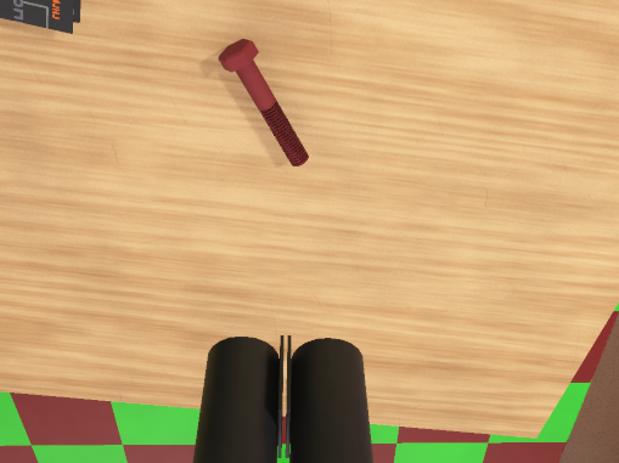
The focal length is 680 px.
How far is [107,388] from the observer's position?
36.4 cm

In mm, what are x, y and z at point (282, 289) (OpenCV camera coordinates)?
(-13, 28, 322)

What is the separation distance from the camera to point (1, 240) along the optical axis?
30.0 centimetres

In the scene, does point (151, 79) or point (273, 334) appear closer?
point (151, 79)

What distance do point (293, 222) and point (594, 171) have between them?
0.128m

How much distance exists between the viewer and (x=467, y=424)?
38.9 cm

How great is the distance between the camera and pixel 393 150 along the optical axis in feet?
0.907

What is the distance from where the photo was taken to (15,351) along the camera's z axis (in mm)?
345

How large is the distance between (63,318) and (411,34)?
0.213 m

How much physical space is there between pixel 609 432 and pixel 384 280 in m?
1.718

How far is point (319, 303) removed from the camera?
0.328 meters

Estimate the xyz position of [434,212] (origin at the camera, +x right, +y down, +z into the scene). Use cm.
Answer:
(5.4, -0.8, 29.6)

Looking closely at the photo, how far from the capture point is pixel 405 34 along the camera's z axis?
0.810 ft

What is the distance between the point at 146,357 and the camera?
350 millimetres

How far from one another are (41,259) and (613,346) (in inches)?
60.63

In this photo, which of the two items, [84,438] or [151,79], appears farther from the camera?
[84,438]
